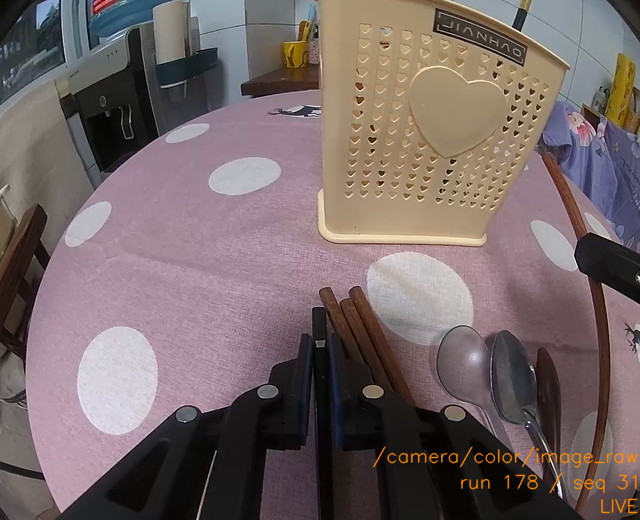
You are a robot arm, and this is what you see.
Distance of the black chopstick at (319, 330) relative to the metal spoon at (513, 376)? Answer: Roughly 112 mm in a straight line.
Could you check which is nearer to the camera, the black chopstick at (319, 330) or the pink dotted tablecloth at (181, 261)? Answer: Going with the black chopstick.
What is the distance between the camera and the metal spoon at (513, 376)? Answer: I'd estimate 104 mm.
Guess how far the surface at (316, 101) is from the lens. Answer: 402 mm, roughly.
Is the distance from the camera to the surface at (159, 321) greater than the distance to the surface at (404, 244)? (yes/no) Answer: no
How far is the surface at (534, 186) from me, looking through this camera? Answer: Roughly 262 mm from the viewpoint.
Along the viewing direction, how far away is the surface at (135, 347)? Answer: Close to 122 mm.
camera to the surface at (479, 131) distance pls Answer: 109 mm from the camera.
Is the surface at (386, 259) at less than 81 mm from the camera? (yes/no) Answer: no
